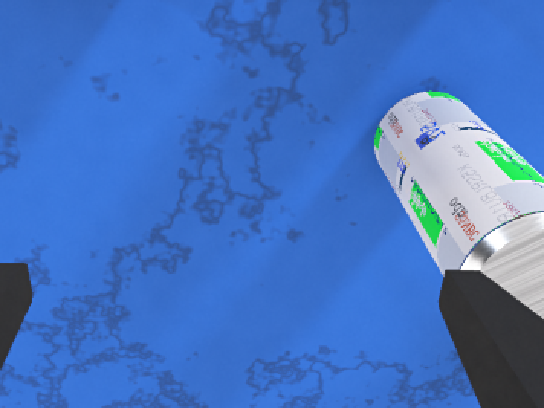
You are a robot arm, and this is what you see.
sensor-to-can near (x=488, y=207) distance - 0.211 m
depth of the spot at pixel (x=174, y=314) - 0.372 m
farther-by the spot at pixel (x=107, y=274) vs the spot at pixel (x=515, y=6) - 0.057 m
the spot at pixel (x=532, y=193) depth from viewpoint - 0.210 m
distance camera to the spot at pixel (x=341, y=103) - 0.312 m
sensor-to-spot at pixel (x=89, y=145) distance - 0.311 m
